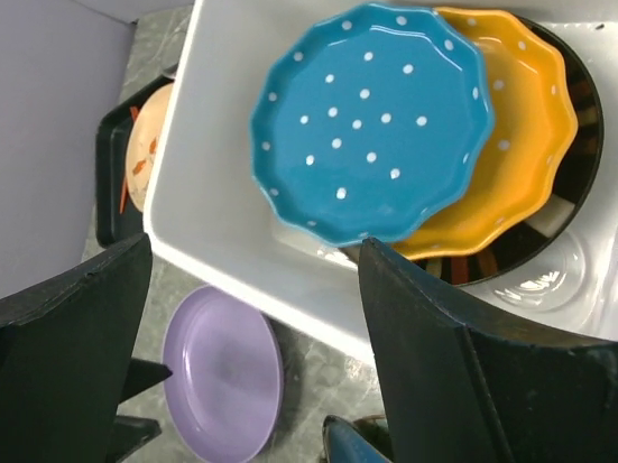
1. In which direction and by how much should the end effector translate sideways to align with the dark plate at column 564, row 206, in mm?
Right by 195 mm
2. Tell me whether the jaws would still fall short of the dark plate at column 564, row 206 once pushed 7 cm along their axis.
Yep
